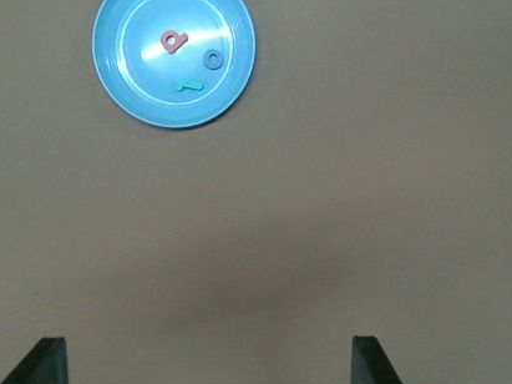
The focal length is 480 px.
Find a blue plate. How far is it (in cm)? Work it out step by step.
Location: (172, 43)
Endpoints: (92, 45), (254, 45)
Size in pixels = 254 - 92 = 162 px
Actual size ≈ 19.7 cm
Depth = focal length × actual size / size in pixels = 480 × 19.7 / 162 = 58.4 cm
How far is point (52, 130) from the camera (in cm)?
61.4
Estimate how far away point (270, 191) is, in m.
0.633
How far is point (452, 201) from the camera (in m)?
0.644
